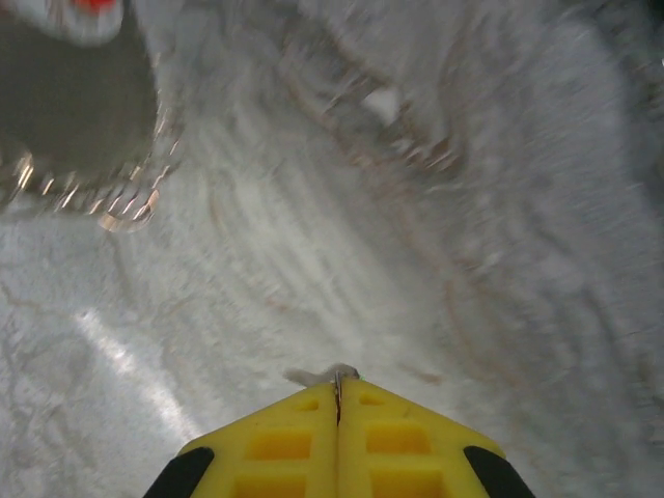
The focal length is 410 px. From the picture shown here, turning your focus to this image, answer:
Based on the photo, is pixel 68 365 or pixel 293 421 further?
pixel 68 365

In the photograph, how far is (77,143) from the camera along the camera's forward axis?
227 mm

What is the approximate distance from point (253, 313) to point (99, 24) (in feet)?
0.65

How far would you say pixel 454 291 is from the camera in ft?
0.69

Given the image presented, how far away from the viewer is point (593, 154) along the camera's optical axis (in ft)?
0.73

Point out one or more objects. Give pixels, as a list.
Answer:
- keyring [99,197]

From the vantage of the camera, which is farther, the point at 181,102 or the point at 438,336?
the point at 181,102

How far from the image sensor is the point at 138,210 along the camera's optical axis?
0.720 feet

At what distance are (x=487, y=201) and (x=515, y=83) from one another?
0.07 m

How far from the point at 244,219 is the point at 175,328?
67 mm

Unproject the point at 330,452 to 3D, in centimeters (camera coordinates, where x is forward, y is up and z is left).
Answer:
(6.2, -3.1, 0.0)

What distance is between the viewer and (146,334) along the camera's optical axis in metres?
0.21

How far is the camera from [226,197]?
0.723 feet

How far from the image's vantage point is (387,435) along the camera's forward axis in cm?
7.2

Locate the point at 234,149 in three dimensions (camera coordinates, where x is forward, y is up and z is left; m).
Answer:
(0.225, 0.055, 0.055)

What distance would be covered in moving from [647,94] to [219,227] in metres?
0.25

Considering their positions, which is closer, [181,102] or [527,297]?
[527,297]

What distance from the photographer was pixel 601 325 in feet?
0.68
